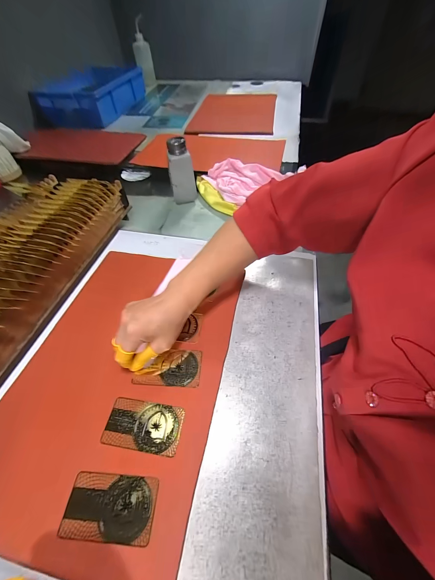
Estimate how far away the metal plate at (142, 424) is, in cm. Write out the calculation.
Opposite edges: (108, 418), (180, 434)
Physical span ≈ 8.3 cm
Span in pixels = √((180 - 108)² + (434 - 418)²) = 74 px
Focal length ≈ 240 px
Distance from the camera = focal length × physical span / span in pixels = 240 × 8.3 / 74 = 26.9 cm
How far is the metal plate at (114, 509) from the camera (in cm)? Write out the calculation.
Opposite edges: (66, 504), (153, 513)
Physical span ≈ 8.4 cm
Span in pixels = √((153 - 66)² + (513 - 504)²) = 87 px
Distance from the camera = focal length × physical span / span in pixels = 240 × 8.4 / 87 = 23.2 cm
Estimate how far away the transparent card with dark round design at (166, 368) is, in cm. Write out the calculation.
Opposite edges: (132, 375), (199, 380)
Physical span ≈ 8.8 cm
Span in pixels = √((199 - 132)² + (380 - 375)²) = 67 px
Distance from the camera = focal length × physical span / span in pixels = 240 × 8.8 / 67 = 31.5 cm
